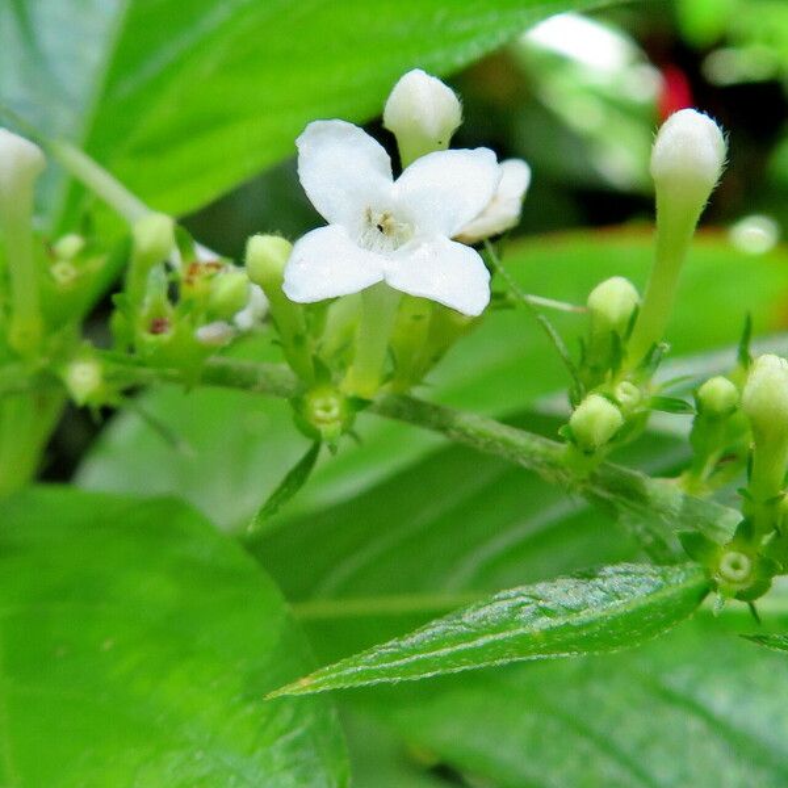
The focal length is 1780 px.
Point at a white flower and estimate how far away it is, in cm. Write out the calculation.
Location: (390, 221)
Edge pixels: (309, 197), (480, 258)
Apparent size = sqrt((480 - 309)**2 + (258 - 197)**2) = 182 px
Physical size ~ 1.2 cm
Distance = focal length * physical size / apparent size = 1780 * 1.2 / 182 = 11.7 cm
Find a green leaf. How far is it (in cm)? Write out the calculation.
Location: (529, 627)
Edge pixels: (273, 694), (707, 583)
Apparent size = sqrt((707 - 273)**2 + (694 - 583)**2) = 448 px
Physical size ~ 2.8 cm
Distance = focal length * physical size / apparent size = 1780 * 2.8 / 448 = 11.1 cm
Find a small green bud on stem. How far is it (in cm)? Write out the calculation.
Location: (280, 305)
Edge pixels: (259, 235), (309, 382)
Apparent size = sqrt((309 - 259)**2 + (382 - 235)**2) = 155 px
Physical size ~ 1.1 cm
Distance = focal length * physical size / apparent size = 1780 * 1.1 / 155 = 12.6 cm
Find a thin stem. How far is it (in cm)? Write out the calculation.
Location: (494, 437)
Edge pixels: (0, 380), (736, 522)
Apparent size = sqrt((736 - 0)**2 + (522 - 380)**2) = 750 px
Physical size ~ 5.4 cm
Distance = focal length * physical size / apparent size = 1780 * 5.4 / 750 = 12.8 cm
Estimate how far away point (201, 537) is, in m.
0.148
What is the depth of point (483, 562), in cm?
17.0
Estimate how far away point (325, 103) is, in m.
0.161
